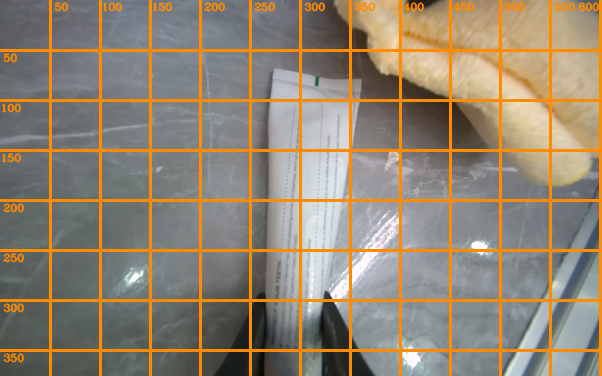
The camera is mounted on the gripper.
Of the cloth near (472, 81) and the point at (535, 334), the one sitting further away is the point at (535, 334).
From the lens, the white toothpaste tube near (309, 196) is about 9.3 cm away.
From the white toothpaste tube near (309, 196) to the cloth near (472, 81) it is 7.6 cm.
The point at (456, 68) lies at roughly 8.1 cm from the camera.
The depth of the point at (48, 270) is 8.8 cm.
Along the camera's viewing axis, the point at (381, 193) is 12.1 cm out.
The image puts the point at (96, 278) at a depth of 9.1 cm.
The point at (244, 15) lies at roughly 12.4 cm from the camera.
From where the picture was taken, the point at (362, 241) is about 11.5 cm away.
